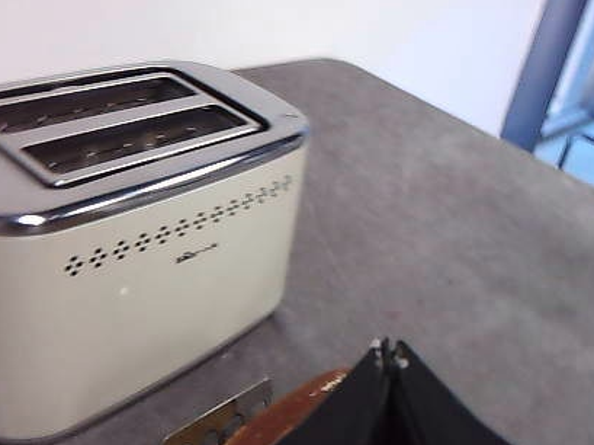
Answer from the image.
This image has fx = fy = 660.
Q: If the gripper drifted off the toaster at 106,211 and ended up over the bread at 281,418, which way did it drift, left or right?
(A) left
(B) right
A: (B)
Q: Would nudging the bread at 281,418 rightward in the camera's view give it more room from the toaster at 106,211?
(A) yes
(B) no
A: (A)
